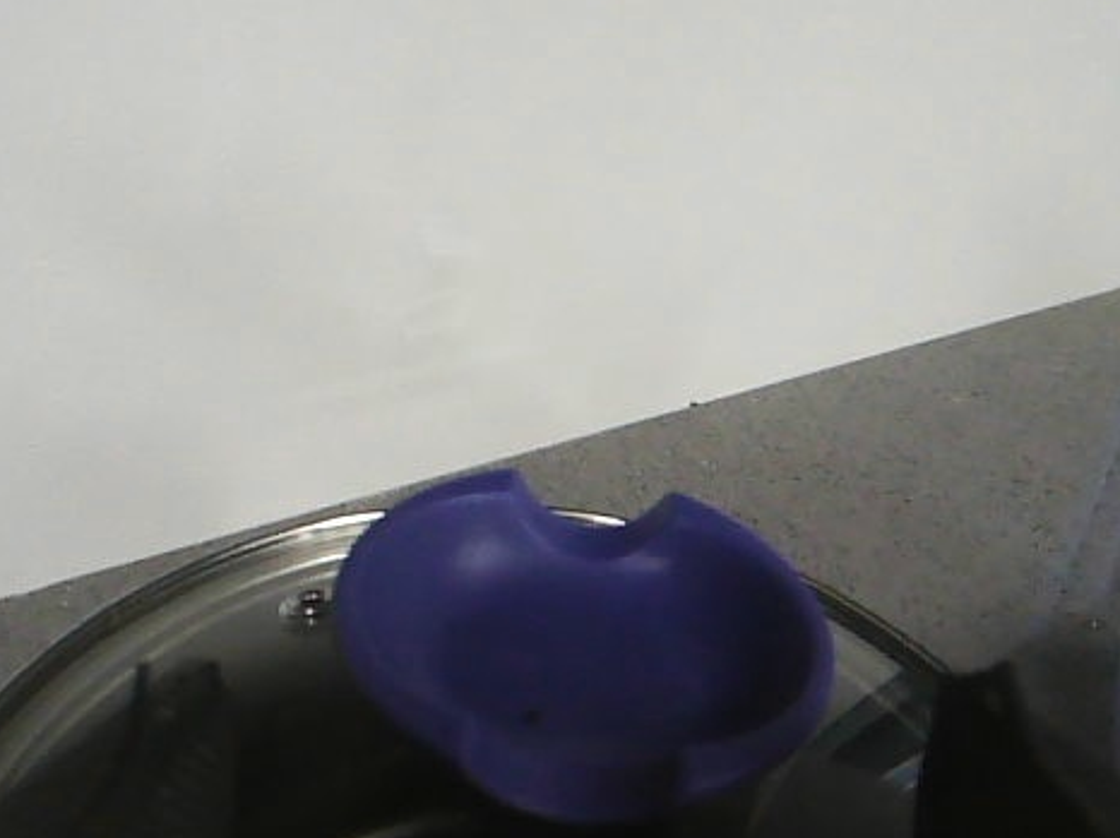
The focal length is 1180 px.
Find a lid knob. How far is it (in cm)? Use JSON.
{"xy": [587, 654], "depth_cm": 15.2}
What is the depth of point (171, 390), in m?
0.41
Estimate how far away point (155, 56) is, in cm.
34.7
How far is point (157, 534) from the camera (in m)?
0.43
